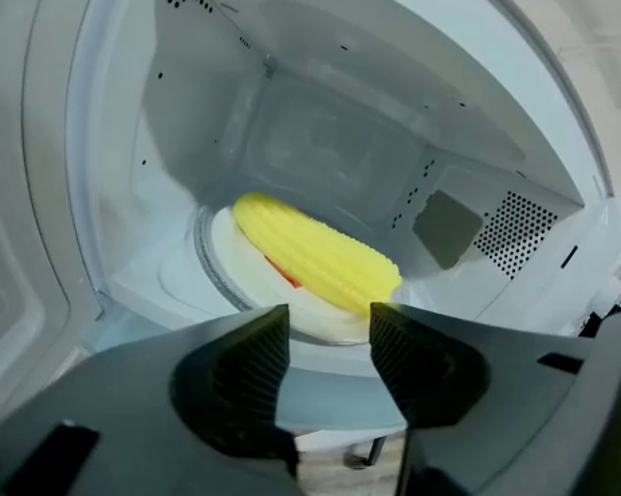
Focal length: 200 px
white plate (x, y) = (227, 252)
